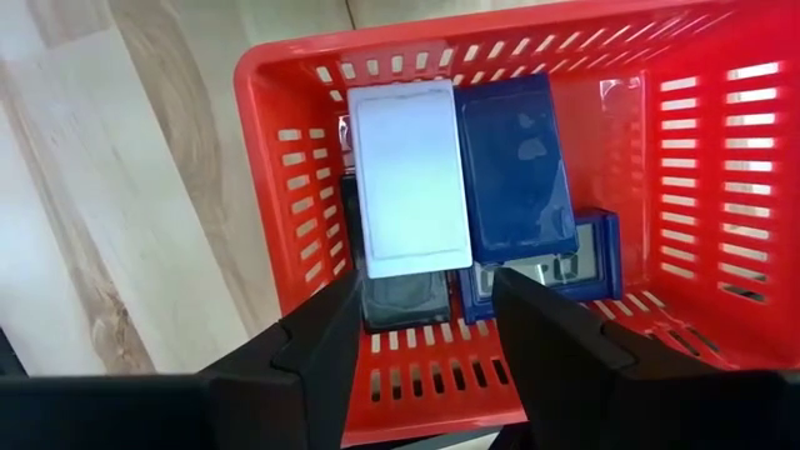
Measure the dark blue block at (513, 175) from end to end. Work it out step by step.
Physical span ≈ 5.9 cm
Edges: (500, 82), (526, 256)
Span in the image = √((526 − 500)² + (256 − 82)²) = 176 px
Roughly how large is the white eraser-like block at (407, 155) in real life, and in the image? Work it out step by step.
Physical span ≈ 6.1 cm
Edges: (399, 84), (420, 272)
Span in the image = √((420 − 399)² + (272 − 84)²) = 189 px
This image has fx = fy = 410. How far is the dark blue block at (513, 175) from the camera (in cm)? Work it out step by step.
Depth = focal length × physical span ÷ span in the image = 410 × 5.9 ÷ 176 = 13.7 cm
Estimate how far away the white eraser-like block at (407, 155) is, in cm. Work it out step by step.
Depth = focal length × physical span ÷ span in the image = 410 × 6.1 ÷ 189 = 13.2 cm
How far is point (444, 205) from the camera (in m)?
0.133
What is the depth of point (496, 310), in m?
0.103
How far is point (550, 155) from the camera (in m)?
0.135
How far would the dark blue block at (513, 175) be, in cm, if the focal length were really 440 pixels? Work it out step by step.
Depth = focal length × physical span ÷ span in the image = 440 × 5.9 ÷ 176 = 14.8 cm
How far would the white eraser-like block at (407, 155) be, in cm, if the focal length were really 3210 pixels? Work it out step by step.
Depth = focal length × physical span ÷ span in the image = 3210 × 6.1 ÷ 189 = 103.6 cm
